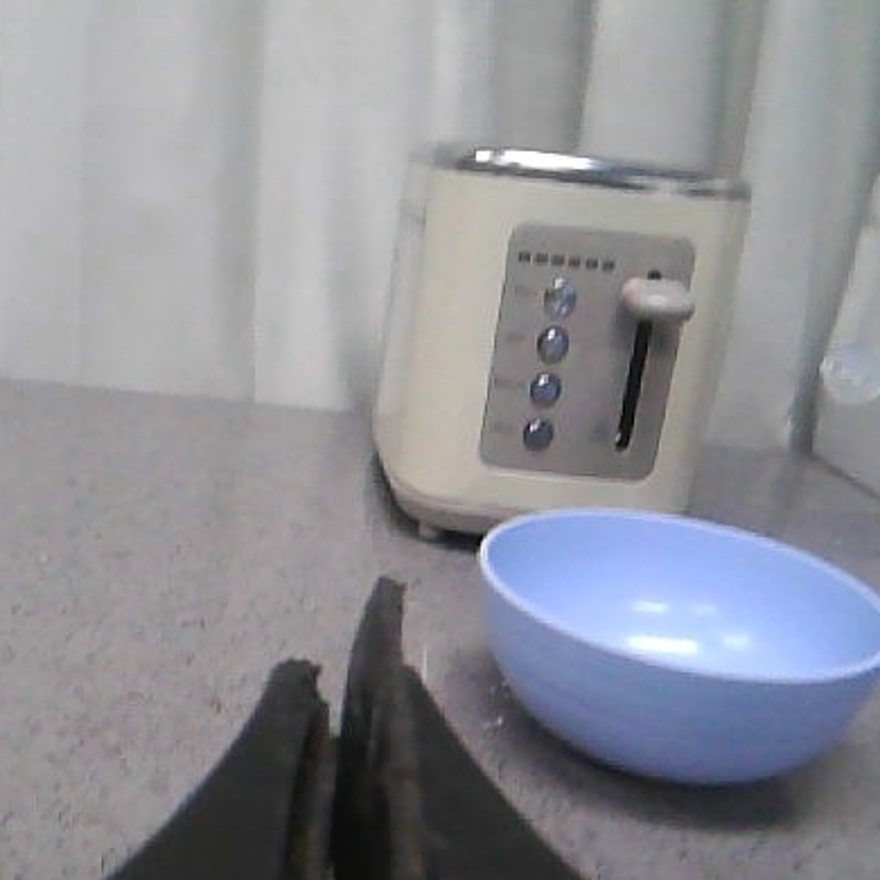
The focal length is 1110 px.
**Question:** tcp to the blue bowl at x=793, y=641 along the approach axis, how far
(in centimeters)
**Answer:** 24.8

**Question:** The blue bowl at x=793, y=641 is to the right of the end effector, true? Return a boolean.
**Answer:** true

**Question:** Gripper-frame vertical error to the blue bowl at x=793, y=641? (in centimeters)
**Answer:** down by 11.3

